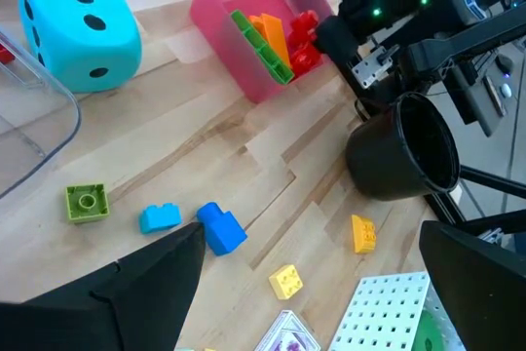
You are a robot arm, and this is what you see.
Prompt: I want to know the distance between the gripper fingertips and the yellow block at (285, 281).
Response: 0.306 meters.

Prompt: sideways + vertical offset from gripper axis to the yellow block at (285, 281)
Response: 0.013 meters left; 0.200 meters down.

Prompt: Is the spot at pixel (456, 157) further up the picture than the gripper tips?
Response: Yes.

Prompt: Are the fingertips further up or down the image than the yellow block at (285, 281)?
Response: Up.

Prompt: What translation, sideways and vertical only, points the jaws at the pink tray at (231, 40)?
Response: 0.088 meters left; 0.086 meters up.

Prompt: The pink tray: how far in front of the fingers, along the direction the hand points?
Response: 0.372 meters.

